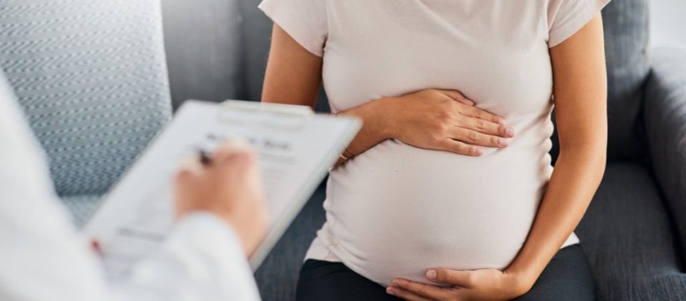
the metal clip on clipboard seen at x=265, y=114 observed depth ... 140 cm
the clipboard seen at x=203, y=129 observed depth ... 139 cm
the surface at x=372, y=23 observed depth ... 183 cm
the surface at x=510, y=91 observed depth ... 179 cm
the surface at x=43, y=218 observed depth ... 114 cm
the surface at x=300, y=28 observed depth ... 186 cm
